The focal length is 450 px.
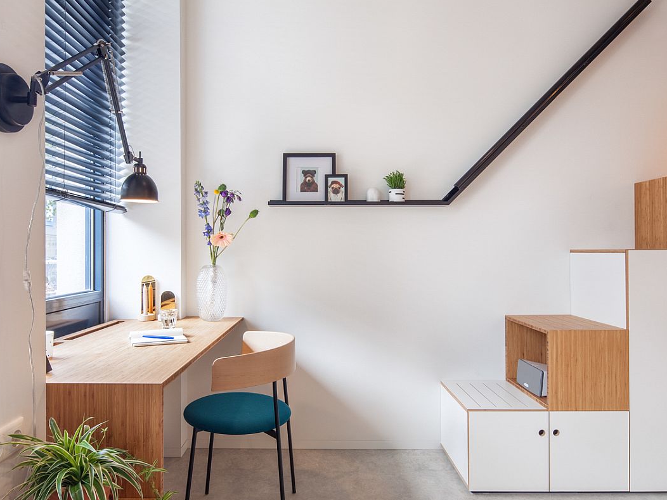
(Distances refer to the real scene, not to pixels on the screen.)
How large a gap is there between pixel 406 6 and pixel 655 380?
228cm

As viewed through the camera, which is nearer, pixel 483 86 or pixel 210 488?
pixel 210 488

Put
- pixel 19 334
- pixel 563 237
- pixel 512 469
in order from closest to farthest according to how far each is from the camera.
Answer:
pixel 19 334, pixel 512 469, pixel 563 237

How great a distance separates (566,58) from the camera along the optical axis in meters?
2.55

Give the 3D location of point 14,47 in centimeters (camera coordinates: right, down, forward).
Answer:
(-79, -50, 112)

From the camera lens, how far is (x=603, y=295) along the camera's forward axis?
2266mm

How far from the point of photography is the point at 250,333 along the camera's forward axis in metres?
2.17

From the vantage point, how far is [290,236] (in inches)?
100

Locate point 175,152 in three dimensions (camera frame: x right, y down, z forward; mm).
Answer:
(-859, -530, 2469)

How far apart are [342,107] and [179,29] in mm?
976

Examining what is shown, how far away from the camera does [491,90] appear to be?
101 inches

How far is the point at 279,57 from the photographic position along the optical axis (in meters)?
2.56

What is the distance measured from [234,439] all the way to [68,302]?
1.14 metres

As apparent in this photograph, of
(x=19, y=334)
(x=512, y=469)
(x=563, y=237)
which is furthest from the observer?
(x=563, y=237)

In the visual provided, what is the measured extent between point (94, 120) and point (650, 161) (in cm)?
295

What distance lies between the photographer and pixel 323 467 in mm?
2289

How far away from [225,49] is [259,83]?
0.27m

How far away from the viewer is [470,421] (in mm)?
2067

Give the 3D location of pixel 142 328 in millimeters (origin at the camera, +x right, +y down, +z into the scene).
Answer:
(-924, 382, 2172)

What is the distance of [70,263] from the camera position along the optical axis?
2200 millimetres

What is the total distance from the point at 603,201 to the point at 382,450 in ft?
6.05

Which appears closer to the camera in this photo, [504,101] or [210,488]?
[210,488]

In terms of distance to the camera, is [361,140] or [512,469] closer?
[512,469]
